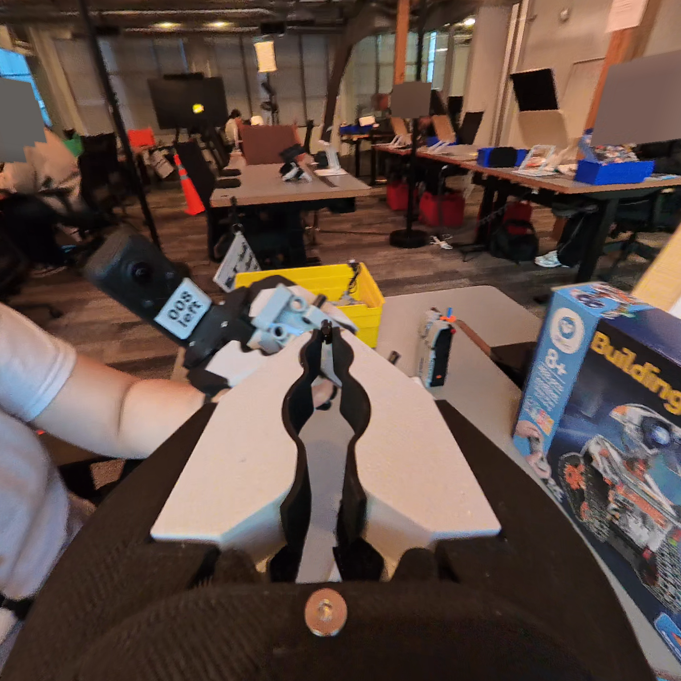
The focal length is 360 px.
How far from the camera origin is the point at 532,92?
7.082 feet

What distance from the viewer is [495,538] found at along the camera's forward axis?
6.2 cm

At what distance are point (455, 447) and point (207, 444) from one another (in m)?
0.057

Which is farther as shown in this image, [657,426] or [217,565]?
[657,426]

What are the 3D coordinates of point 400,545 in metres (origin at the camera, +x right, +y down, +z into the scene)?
(0.011, 0.039, 0.065)

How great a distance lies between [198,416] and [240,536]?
36mm

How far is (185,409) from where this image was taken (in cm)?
42.2

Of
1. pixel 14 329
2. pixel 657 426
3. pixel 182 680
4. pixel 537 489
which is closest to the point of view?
pixel 182 680

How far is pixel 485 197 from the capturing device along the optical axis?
3268 mm

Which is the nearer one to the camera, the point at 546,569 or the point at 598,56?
the point at 546,569

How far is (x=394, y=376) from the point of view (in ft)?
0.342

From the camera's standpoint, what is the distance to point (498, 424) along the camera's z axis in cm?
52.0

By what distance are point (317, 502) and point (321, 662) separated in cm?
40.6

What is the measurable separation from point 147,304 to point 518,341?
26.43 inches

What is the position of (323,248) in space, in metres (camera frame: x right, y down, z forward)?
(-0.170, -0.889, 3.585)

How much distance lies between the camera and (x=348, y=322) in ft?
0.595

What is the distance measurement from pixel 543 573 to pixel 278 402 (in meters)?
0.065

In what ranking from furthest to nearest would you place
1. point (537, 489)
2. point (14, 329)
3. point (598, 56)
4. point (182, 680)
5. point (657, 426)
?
point (598, 56)
point (14, 329)
point (657, 426)
point (537, 489)
point (182, 680)

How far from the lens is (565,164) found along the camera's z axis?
243.2cm

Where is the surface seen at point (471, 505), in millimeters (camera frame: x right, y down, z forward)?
(25, 32, 67)

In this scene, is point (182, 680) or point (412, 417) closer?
point (182, 680)

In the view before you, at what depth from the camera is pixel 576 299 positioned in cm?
35.5
